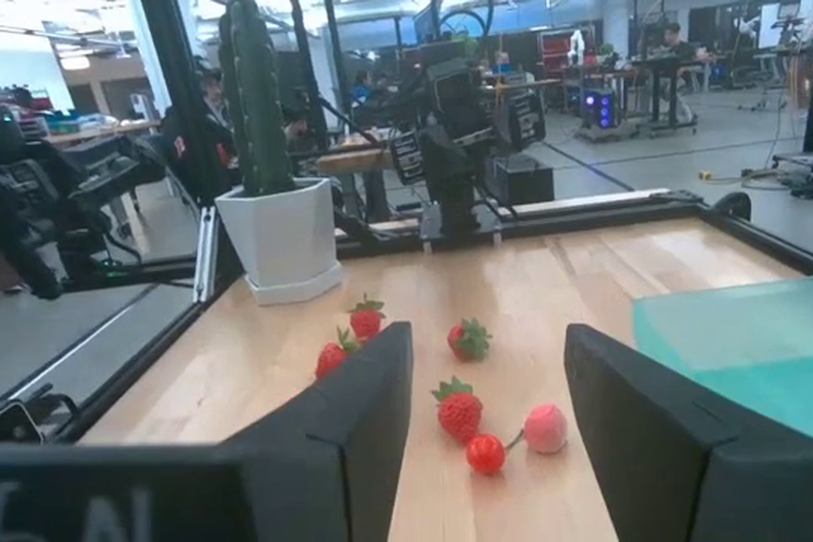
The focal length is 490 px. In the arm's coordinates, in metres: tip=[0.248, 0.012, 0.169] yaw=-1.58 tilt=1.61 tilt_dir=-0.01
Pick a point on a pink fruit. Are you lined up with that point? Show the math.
Pink fruit: at (545, 423)
Where the gripper would land if lowered straight down: below the image
Gap right in the image: about 0.034 m
Gap up in the image: about 0.182 m
Image right, in the arm's axes = (cos(yaw), sin(yaw)) = (cos(-1.58), sin(-1.58)) = (-0.009, -1.000)
Image up, in the arm's axes = (-sin(yaw), cos(yaw)) = (1.000, -0.009)
Move = gap right * image right + gap up * image up = 0.034 * (-0.009, -1.000) + 0.182 * (1.000, -0.009) = (0.182, -0.036) m
Goal = tip + move = (0.248, 0.012) + (0.182, -0.036) = (0.430, -0.024) m
Length of the move = sqrt(0.182^2 + (-0.036)^2) = 0.186 m
Lined up (within 0.02 m)? 0.186 >= 0.02, so no
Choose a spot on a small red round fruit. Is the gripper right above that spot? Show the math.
Small red round fruit: at (485, 449)
Where the gripper would land if lowered straight down: below the image
Gap right in the image: about -0.009 m
Gap up in the image: about 0.165 m
Image right, in the arm's axes = (cos(yaw), sin(yaw)) = (cos(-1.58), sin(-1.58)) = (-0.009, -1.000)
Image up, in the arm's axes = (-sin(yaw), cos(yaw)) = (1.000, -0.009)
Move = gap right * image right + gap up * image up = -0.009 * (-0.009, -1.000) + 0.165 * (1.000, -0.009) = (0.165, 0.008) m
Goal = tip + move = (0.248, 0.012) + (0.165, 0.008) = (0.413, 0.020) m
Length of the move = sqrt(0.165^2 + 0.008^2) = 0.165 m
Lined up (within 0.02 m)? 0.165 >= 0.02, so no
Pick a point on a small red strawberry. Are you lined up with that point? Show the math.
Small red strawberry: at (468, 337)
Where the gripper would land if lowered straight down: below the image
Gap right in the image: about -0.013 m
Gap up in the image: about 0.307 m
Image right, in the arm's axes = (cos(yaw), sin(yaw)) = (cos(-1.58), sin(-1.58)) = (-0.009, -1.000)
Image up, in the arm's axes = (-sin(yaw), cos(yaw)) = (1.000, -0.009)
Move = gap right * image right + gap up * image up = -0.013 * (-0.009, -1.000) + 0.307 * (1.000, -0.009) = (0.307, 0.010) m
Goal = tip + move = (0.248, 0.012) + (0.307, 0.010) = (0.555, 0.022) m
Length of the move = sqrt(0.307^2 + 0.010^2) = 0.307 m
Lined up (within 0.02 m)? 0.307 >= 0.02, so no
